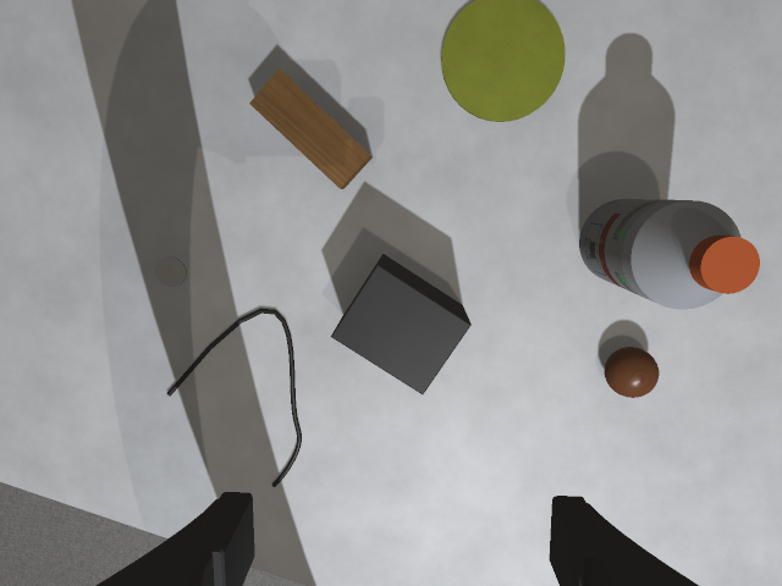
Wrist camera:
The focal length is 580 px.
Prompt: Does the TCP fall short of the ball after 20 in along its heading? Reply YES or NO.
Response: NO

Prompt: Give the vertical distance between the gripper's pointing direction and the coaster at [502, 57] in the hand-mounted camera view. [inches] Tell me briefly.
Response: Looks like 7.1 in up.

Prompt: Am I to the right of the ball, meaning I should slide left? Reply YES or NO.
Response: NO

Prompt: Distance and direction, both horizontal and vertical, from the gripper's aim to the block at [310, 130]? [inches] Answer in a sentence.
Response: Shift it 2.7 in to the left and 5.0 in up.

